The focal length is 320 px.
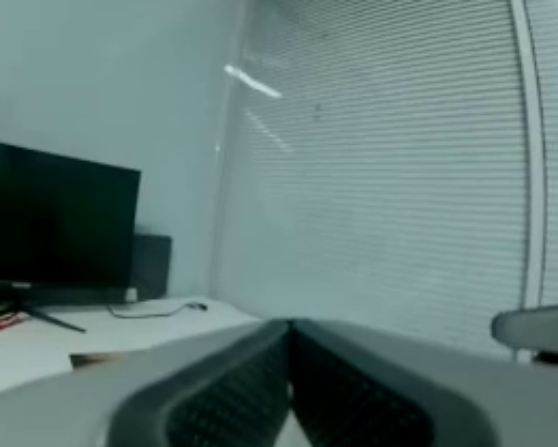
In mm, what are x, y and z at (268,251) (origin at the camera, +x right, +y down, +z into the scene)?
(-38, 102, 1176)

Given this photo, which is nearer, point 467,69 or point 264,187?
point 467,69

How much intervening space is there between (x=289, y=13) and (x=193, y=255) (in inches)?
42.71

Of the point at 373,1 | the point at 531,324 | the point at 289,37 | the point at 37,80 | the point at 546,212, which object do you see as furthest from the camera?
the point at 289,37

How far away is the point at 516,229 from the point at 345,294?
1.668ft

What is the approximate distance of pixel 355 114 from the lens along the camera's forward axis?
98.0cm

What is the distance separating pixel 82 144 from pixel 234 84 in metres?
0.709

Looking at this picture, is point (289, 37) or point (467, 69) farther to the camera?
point (289, 37)

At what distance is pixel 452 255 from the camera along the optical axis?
0.803 metres

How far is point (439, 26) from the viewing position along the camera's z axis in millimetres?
801

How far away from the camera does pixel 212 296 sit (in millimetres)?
1350

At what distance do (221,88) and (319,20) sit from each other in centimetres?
50.5

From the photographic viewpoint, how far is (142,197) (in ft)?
3.589

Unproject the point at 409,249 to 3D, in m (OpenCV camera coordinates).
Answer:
(0.360, 0.078, 0.872)

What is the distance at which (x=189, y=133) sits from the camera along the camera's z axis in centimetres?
120.4

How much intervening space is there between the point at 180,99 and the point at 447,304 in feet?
3.713

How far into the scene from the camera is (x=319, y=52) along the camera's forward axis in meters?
1.065

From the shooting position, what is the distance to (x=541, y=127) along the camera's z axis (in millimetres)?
658

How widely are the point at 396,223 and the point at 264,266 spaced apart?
0.506m

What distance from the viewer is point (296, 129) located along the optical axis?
3.687 ft

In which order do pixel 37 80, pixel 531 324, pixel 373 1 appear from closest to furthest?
pixel 531 324 < pixel 37 80 < pixel 373 1

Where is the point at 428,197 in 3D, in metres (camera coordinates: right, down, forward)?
(0.410, -0.062, 0.841)

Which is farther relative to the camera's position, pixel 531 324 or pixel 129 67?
pixel 129 67
